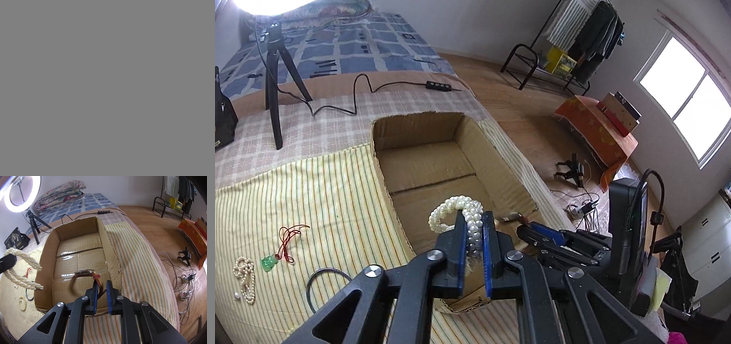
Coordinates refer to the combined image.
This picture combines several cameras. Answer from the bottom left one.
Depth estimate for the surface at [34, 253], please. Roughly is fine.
Roughly 0.26 m from the viewpoint.
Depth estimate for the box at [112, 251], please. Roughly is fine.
Roughly 0.15 m from the viewpoint.
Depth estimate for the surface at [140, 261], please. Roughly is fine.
Roughly 0.20 m from the viewpoint.
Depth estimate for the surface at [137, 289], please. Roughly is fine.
Roughly 0.16 m from the viewpoint.
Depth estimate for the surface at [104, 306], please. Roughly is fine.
Roughly 0.14 m from the viewpoint.
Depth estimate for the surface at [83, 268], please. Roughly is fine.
Roughly 0.20 m from the viewpoint.
